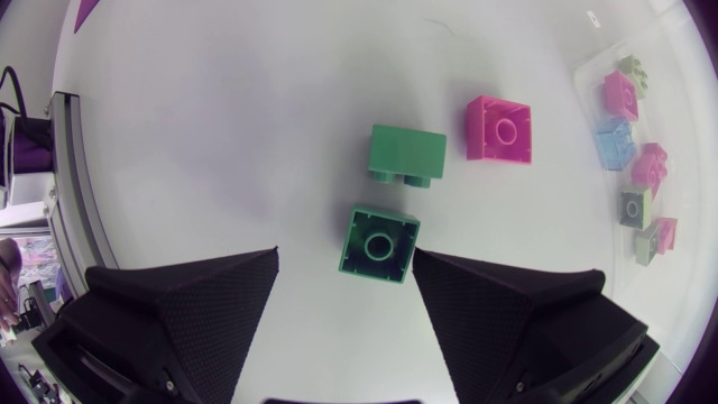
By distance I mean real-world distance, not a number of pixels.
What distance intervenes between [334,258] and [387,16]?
145 mm

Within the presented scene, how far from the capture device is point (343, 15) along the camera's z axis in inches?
5.00

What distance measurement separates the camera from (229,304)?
0.219ft

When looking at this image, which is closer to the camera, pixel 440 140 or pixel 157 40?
pixel 440 140

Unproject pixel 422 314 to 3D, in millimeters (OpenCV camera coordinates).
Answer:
(44, 76, 137)

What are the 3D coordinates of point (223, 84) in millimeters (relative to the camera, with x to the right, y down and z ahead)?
(-77, -64, 134)

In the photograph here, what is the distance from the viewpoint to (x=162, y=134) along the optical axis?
13.8 centimetres

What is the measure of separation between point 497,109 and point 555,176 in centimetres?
7.0

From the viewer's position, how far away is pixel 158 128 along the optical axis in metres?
0.14

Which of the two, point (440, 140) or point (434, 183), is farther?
point (434, 183)

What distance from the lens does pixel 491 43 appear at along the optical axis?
123mm

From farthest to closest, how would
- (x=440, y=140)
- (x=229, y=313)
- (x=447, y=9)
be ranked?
(x=447, y=9), (x=440, y=140), (x=229, y=313)

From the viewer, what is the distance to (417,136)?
101mm

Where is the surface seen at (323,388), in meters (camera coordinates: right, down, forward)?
(-0.019, 0.147, 0.145)

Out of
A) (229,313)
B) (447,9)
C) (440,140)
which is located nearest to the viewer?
(229,313)

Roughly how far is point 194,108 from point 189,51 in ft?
0.15

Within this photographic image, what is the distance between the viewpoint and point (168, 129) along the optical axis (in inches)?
5.42

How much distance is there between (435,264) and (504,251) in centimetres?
7.6

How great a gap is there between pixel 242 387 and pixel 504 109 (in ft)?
0.88

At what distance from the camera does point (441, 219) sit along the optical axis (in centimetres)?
13.2

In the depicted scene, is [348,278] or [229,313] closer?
[229,313]

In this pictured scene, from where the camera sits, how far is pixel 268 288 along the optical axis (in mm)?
99
